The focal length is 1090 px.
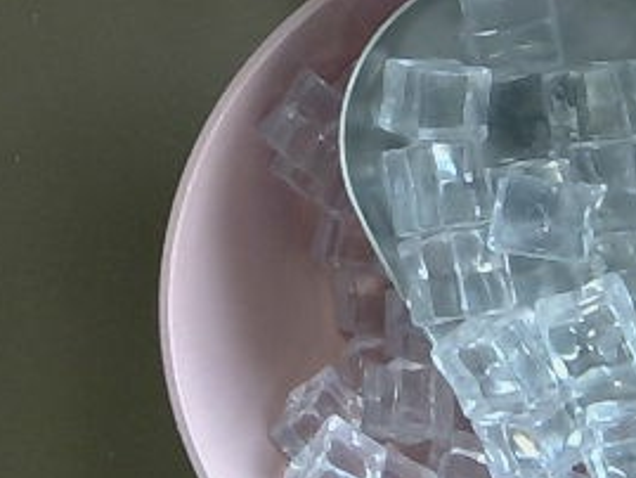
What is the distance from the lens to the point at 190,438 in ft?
0.93

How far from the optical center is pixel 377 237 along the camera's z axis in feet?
0.95

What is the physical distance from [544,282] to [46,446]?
0.638ft

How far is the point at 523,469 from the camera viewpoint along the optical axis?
0.29 m

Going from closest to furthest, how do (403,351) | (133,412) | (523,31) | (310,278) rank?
(523,31), (403,351), (310,278), (133,412)

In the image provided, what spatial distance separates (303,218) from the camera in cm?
34.6

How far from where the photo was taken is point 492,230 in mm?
287

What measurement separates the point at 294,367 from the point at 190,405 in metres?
0.07

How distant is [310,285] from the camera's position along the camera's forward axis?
1.171 ft

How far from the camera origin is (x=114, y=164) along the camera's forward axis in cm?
38.4

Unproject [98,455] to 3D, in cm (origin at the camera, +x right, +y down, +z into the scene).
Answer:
(-7.6, 7.5, 38.5)

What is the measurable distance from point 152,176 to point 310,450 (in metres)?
0.12

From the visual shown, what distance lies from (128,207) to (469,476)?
152mm

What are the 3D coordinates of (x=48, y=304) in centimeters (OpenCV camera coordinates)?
(-9.5, 2.3, 38.6)

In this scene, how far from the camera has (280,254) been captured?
13.42 inches

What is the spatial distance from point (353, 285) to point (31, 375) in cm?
12.1

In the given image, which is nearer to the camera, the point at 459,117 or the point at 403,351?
the point at 459,117

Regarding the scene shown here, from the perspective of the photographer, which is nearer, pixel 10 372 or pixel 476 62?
pixel 476 62

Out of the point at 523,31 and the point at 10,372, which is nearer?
the point at 523,31

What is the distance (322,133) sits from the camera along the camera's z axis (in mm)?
309

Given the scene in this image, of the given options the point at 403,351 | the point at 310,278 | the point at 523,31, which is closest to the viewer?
the point at 523,31

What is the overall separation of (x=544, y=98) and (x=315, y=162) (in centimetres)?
6.8

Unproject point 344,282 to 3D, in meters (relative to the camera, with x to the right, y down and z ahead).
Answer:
(0.008, 0.014, 0.355)
